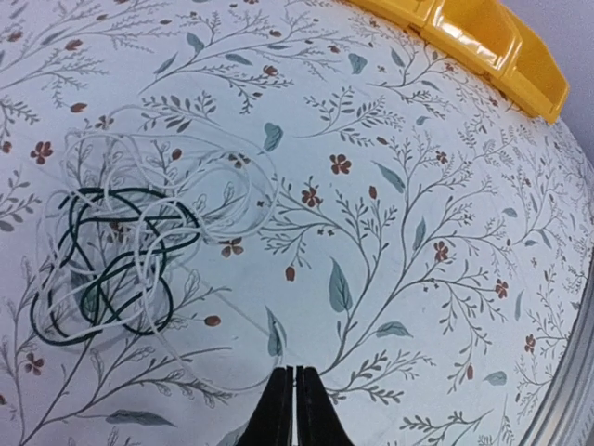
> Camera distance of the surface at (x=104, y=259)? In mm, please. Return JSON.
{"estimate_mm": 144}
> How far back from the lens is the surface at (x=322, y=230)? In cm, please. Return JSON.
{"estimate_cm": 18.8}
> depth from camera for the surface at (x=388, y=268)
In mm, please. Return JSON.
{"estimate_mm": 192}
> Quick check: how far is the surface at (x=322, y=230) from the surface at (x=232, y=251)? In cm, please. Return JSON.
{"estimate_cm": 5.5}
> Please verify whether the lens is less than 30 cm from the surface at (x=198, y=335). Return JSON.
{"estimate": true}
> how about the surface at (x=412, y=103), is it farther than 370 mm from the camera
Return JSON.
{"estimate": false}
